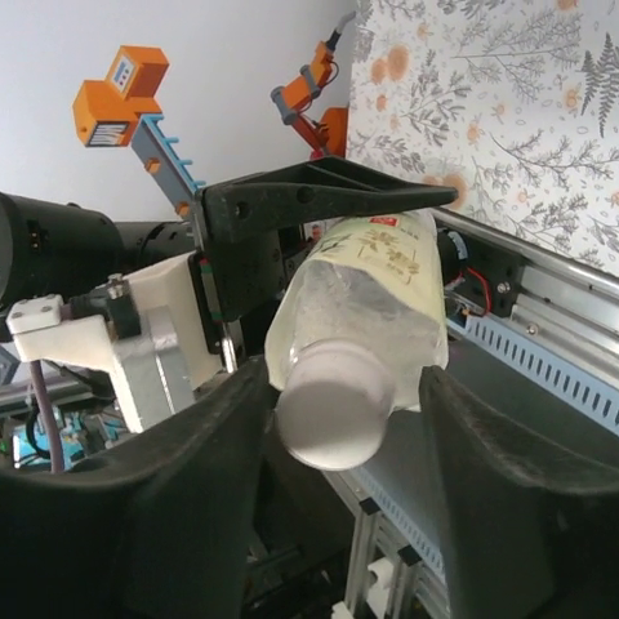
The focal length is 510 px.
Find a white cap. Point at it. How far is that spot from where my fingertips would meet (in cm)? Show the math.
Where the fingertips would meet: at (343, 372), depth ≈ 14.9 cm
White cap: at (334, 409), depth ≈ 13.0 cm
Forward = object depth - fingertip depth = 13.0 - 14.9 = -1.9 cm
Right of the fingertips ≈ -0.2 cm
Down from the fingertips ≈ 0.7 cm
Straight-line distance = √(forward² + right² + down²) = √((-1.9)² + (-0.2)² + 0.7²) = 2.0 cm
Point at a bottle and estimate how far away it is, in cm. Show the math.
Location: (356, 329)
Edge pixels: (266, 352), (445, 333)
Size in pixels = √((445 - 266)² + (352 - 333)²) = 180 px
Real size ≈ 6.2 cm
Depth = focal length × real size / size in pixels = 510 × 6.2 / 180 = 17.6 cm
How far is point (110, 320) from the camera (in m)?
0.181
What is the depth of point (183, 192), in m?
0.712
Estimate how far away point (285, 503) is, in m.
3.737
